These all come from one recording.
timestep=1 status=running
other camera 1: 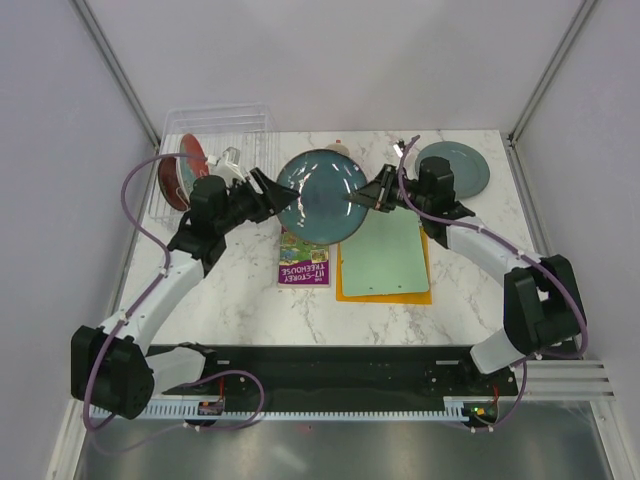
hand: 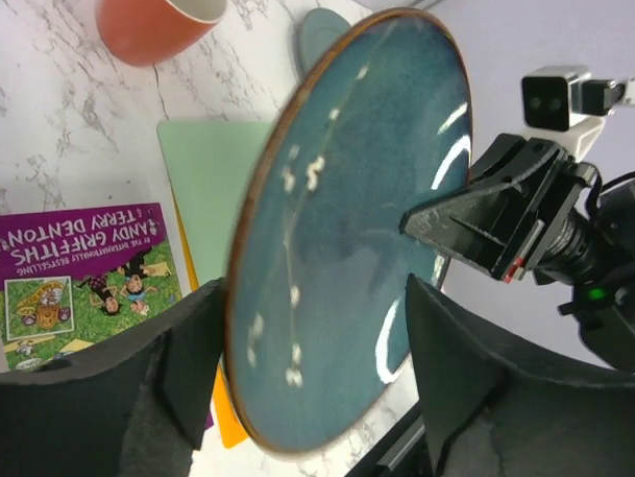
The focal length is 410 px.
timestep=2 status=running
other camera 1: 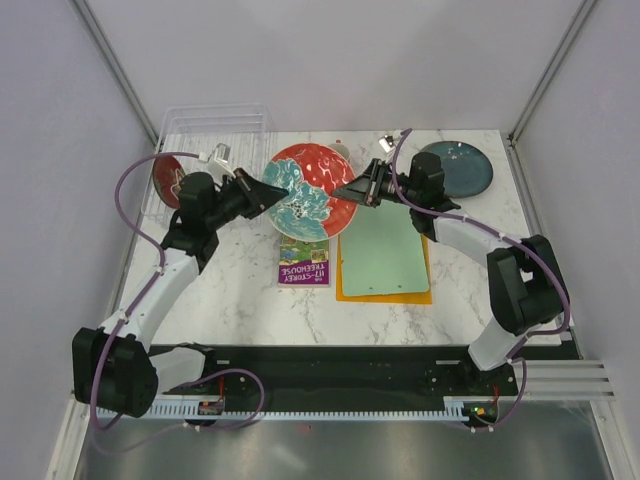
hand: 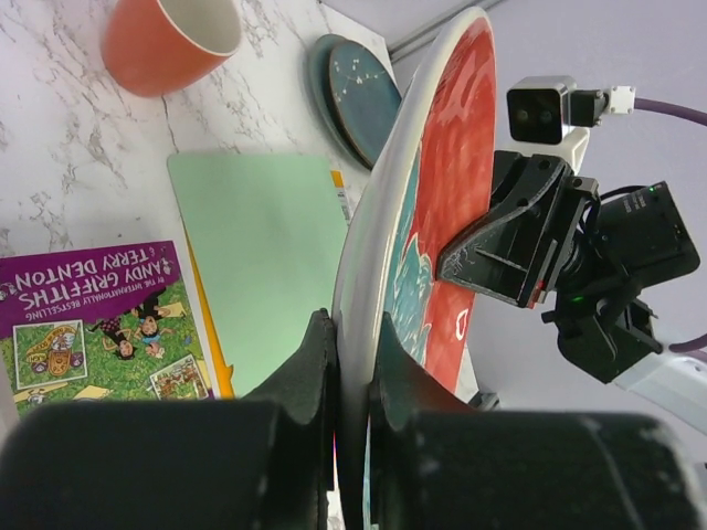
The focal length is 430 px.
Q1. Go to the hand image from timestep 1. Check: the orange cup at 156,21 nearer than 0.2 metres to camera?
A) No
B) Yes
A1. A

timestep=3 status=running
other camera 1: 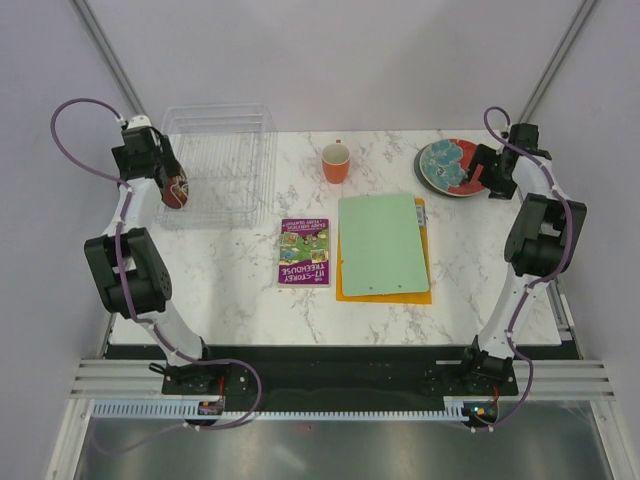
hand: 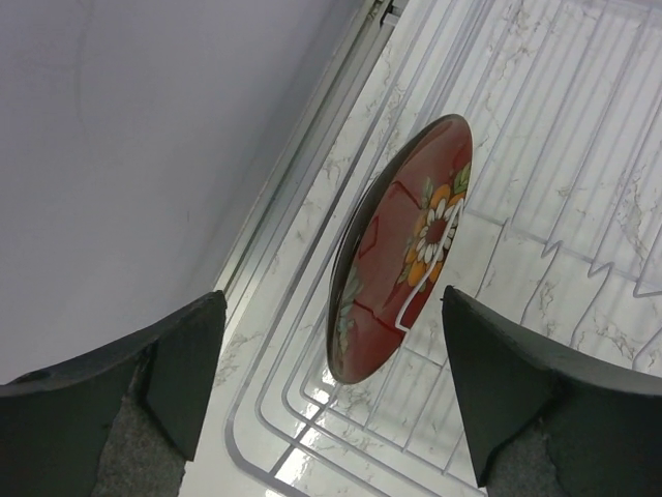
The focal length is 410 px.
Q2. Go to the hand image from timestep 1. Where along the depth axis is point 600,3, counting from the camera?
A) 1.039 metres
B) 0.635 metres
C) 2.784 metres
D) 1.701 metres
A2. B

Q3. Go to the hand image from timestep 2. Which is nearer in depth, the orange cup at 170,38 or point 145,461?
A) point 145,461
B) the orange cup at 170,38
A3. A

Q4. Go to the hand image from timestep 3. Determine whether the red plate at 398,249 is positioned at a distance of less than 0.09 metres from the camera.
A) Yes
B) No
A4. B

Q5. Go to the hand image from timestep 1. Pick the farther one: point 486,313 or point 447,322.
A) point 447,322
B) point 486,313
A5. B

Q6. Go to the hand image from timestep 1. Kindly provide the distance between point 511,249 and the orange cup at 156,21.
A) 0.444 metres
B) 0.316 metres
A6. B

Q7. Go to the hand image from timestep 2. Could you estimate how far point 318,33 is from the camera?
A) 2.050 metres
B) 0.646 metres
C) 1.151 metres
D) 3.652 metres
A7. B

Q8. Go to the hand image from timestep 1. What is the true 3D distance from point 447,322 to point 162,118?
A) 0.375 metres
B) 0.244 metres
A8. A

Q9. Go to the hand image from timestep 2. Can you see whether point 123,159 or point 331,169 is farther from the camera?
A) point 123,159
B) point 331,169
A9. B

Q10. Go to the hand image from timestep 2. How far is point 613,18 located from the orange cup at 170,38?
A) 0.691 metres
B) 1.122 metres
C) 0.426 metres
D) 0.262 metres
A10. A

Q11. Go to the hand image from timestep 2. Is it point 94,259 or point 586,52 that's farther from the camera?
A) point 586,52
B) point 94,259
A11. A

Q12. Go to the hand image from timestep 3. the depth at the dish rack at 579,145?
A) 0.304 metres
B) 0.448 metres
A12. A

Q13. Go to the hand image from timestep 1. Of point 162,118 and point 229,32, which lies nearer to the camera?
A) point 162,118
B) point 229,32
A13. A

